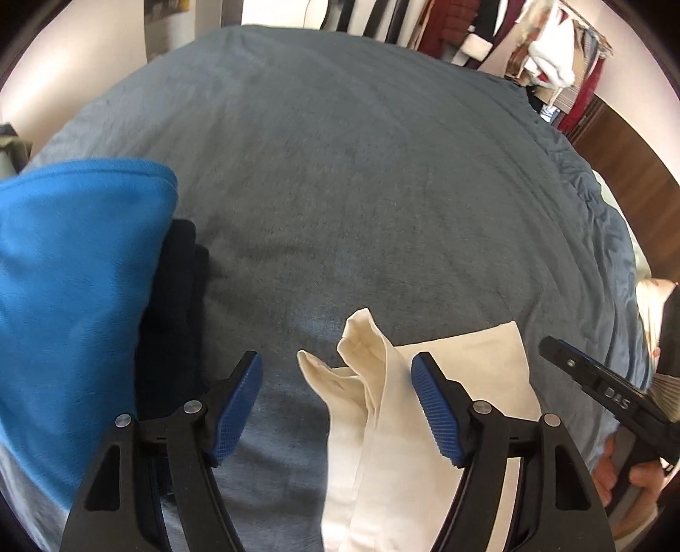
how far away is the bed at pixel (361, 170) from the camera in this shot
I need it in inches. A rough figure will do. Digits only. 11
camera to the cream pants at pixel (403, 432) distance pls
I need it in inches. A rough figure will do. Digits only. 5
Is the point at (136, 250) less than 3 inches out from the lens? No.
